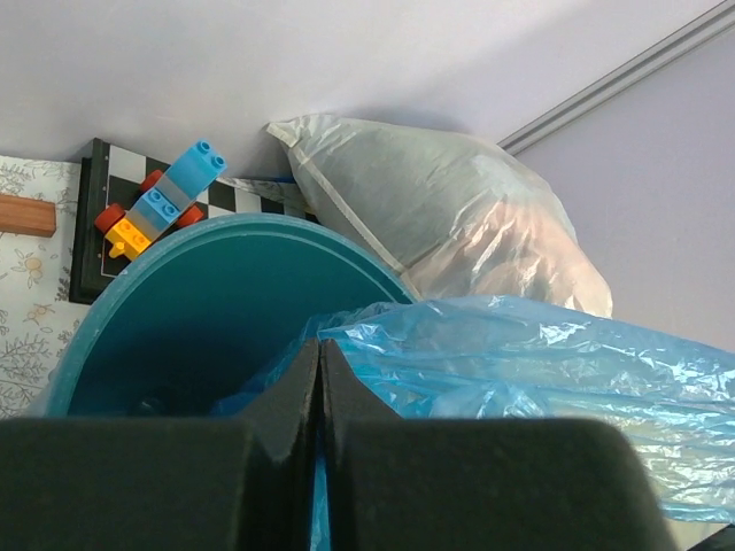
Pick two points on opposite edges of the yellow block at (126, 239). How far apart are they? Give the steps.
True size ≈ 3.2 cm
Endpoints: (110, 256), (137, 229)
Apparent size = √((137 - 110)² + (256 - 229)²) = 38 px
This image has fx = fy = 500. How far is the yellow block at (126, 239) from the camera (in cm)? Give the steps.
Distance = focal length × true size / apparent size = 500 × 3.2 / 38 = 42.1 cm
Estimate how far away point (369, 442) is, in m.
0.04
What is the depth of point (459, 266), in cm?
52.6
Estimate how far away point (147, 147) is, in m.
0.52
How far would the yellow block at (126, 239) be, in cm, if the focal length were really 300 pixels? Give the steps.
Distance = focal length × true size / apparent size = 300 × 3.2 / 38 = 25.3 cm
